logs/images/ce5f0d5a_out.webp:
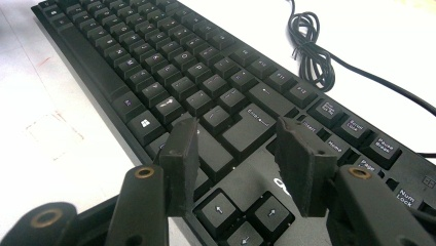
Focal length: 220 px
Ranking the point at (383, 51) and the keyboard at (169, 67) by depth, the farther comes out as the point at (383, 51).
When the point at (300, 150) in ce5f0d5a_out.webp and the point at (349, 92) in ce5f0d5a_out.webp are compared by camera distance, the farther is the point at (349, 92) in ce5f0d5a_out.webp.
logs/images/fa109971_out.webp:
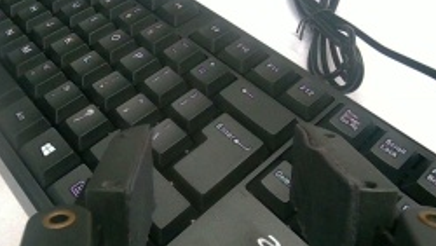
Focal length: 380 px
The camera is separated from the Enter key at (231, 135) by 150 millimetres.
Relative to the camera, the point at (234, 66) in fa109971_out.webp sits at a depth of 179 millimetres.
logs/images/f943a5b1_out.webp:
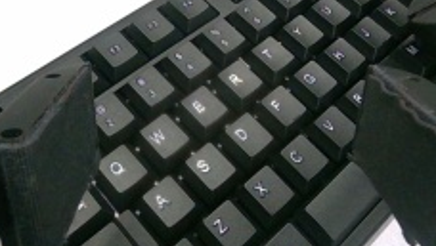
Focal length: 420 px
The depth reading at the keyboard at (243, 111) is 159 millimetres.
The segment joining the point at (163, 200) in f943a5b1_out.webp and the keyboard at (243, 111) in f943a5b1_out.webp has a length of 47 millimetres.
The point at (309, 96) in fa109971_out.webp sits 164 millimetres from the camera.
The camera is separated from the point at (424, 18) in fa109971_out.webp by 245 millimetres.
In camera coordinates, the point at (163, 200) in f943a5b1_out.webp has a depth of 135 millimetres.
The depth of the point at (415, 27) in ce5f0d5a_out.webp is 253 millimetres.
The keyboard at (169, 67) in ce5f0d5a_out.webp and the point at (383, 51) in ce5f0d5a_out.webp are 212 millimetres apart.
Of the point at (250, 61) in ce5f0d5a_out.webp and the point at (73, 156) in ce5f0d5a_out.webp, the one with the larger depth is the point at (250, 61) in ce5f0d5a_out.webp.
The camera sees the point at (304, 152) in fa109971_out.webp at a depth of 93 millimetres.
